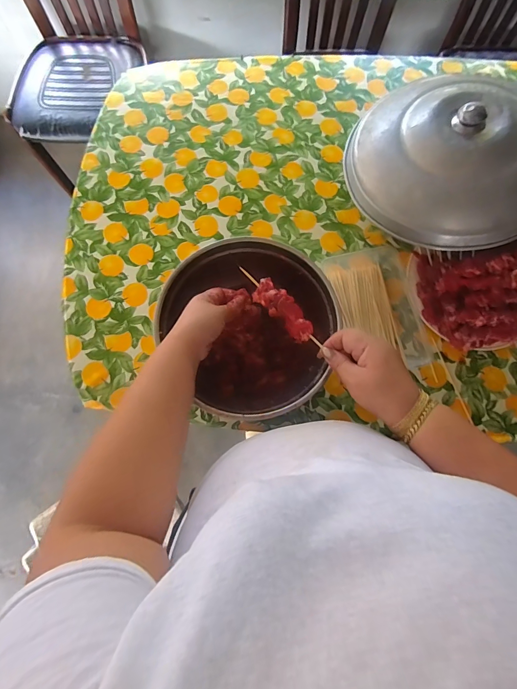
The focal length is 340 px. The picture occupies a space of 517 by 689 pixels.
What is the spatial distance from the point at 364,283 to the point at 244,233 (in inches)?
10.30

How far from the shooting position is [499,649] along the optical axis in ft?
0.529

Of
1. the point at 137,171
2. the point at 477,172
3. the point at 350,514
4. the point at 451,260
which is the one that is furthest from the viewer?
the point at 137,171

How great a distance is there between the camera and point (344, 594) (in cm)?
18.5

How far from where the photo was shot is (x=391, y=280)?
688 mm

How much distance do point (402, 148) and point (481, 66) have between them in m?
0.500

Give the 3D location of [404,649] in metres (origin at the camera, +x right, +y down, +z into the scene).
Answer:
(0.064, 0.132, 0.162)

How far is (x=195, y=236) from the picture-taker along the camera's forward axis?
685 millimetres

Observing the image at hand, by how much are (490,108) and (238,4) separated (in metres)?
1.129

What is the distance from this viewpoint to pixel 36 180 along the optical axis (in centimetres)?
140.7

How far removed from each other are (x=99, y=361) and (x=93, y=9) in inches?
50.09

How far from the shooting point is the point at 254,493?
0.231 m

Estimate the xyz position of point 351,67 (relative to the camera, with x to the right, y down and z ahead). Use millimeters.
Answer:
(223, -668, 775)

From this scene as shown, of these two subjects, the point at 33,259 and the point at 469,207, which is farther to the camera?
the point at 33,259

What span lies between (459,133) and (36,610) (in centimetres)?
74.0

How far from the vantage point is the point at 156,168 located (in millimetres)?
711

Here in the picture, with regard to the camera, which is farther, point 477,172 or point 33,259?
point 33,259

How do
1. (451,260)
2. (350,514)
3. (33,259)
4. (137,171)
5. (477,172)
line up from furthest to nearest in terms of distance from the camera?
(33,259), (137,171), (451,260), (477,172), (350,514)

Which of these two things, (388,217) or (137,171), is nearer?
(388,217)

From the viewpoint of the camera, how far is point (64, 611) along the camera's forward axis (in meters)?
0.225

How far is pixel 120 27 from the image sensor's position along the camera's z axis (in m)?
1.105

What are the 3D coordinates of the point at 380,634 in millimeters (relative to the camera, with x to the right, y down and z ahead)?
(55, 130, 168)

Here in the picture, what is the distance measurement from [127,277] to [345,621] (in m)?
0.632
